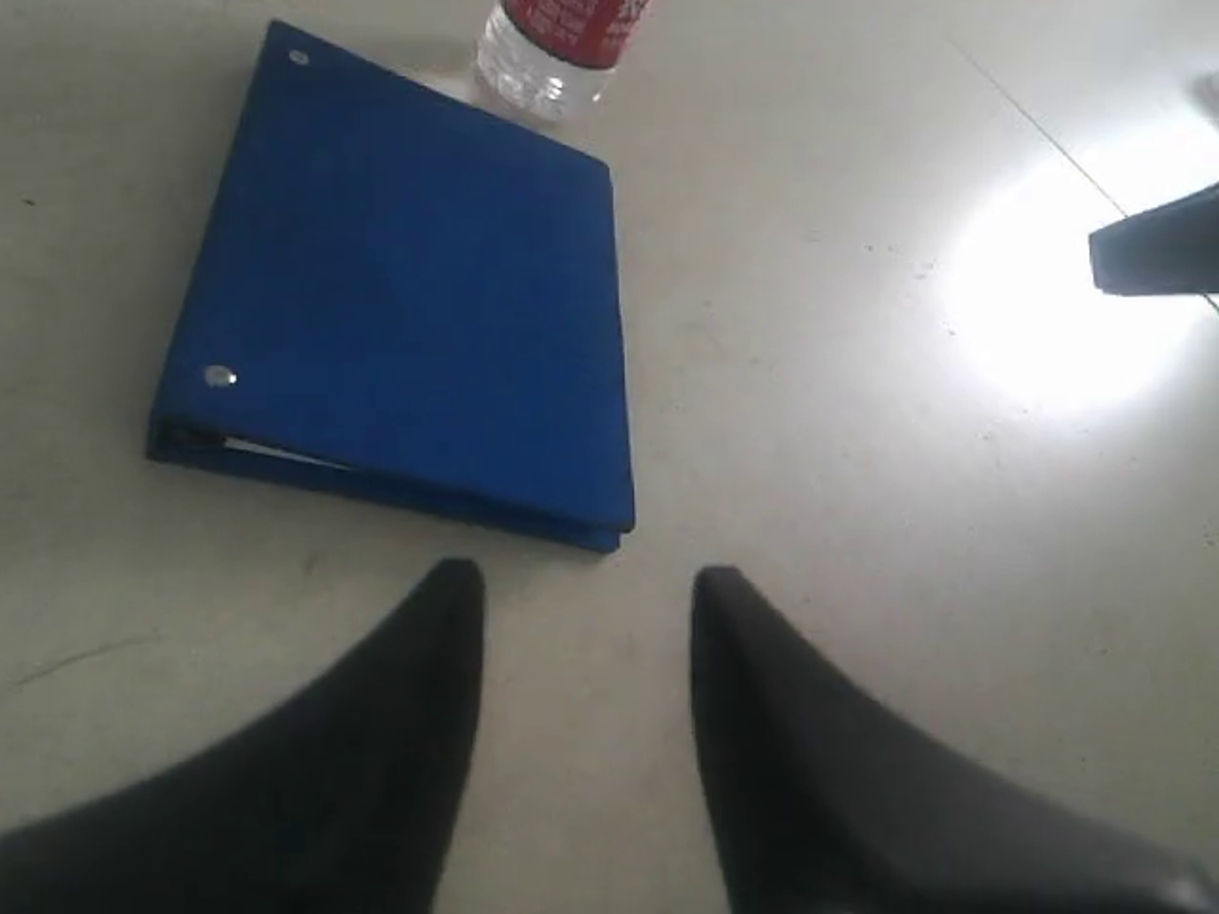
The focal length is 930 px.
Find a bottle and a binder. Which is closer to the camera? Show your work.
Bottle: at (547, 52), depth ≈ 41.4 cm
Binder: at (400, 332), depth ≈ 29.5 cm
Comparison: 29.5 < 41.4
Closer to the camera: binder
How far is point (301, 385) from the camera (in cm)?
26.7
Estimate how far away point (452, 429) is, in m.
0.284
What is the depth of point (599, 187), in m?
0.393
